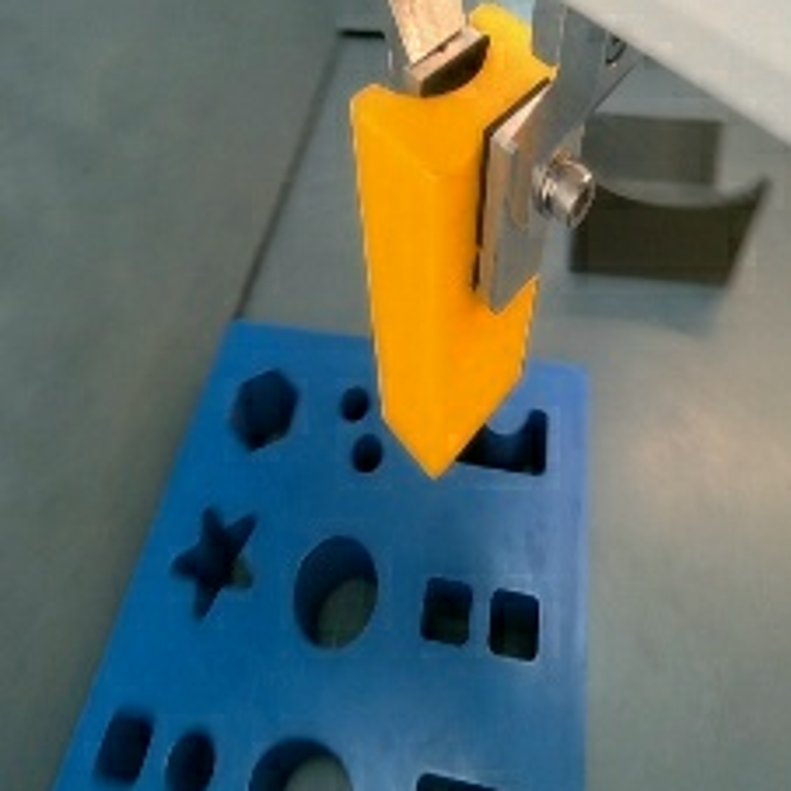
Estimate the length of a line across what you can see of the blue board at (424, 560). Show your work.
Physical size ≈ 22.8 cm
Endpoints: (141, 560), (582, 560)
Size in the image = 582 - 141 = 441 px
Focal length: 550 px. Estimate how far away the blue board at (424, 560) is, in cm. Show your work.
Depth = focal length * physical size / size in the image = 550 * 22.8 / 441 = 28.4 cm
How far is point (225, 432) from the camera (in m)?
0.318
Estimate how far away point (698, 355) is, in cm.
38.1
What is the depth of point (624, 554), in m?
0.322
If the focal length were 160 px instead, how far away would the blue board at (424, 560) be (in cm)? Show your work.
Depth = focal length * physical size / size in the image = 160 * 22.8 / 441 = 8.3 cm
